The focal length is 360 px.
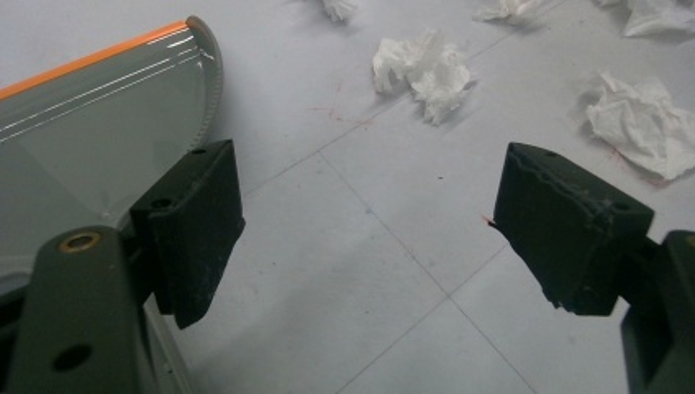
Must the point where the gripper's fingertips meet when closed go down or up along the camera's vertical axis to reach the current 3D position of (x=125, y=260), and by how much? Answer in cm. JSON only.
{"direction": "down", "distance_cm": 1.7}

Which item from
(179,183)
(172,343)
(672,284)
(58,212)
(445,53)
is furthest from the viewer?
(445,53)

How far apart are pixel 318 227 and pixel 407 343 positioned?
0.061 meters

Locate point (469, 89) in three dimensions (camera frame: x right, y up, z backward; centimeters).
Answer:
(6.9, 6.1, -20.1)

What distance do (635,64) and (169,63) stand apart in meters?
0.278

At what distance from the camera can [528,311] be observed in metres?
0.141

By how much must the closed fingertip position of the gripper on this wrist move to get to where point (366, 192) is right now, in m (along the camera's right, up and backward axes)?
(0.004, -0.003, -0.062)

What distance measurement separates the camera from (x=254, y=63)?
0.216 m

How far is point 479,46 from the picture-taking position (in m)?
0.220

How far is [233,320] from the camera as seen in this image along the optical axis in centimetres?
14.1

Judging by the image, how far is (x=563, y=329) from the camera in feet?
0.451

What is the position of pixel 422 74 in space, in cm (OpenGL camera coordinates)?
(4.3, 7.1, -20.6)

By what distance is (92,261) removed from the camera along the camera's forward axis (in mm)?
65

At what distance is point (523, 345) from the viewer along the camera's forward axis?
0.135 meters

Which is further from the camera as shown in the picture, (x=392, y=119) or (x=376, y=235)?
(x=392, y=119)

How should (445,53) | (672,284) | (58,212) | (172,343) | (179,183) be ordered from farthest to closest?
(445,53)
(58,212)
(172,343)
(179,183)
(672,284)

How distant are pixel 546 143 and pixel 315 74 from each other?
13.2 cm

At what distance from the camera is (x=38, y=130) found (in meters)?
0.189

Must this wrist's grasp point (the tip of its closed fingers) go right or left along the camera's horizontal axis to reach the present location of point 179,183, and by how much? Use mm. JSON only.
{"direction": "left", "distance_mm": 44}

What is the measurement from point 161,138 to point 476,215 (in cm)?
16.3

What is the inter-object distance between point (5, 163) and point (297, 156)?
0.485ft

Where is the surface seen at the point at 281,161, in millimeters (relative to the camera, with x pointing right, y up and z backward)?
(-34, 18, -179)

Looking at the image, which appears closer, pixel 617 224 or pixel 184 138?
pixel 617 224

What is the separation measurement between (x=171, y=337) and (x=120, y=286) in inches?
3.62

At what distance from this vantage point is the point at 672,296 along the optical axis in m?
0.060

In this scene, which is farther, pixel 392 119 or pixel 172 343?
pixel 392 119

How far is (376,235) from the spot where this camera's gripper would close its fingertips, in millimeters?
56
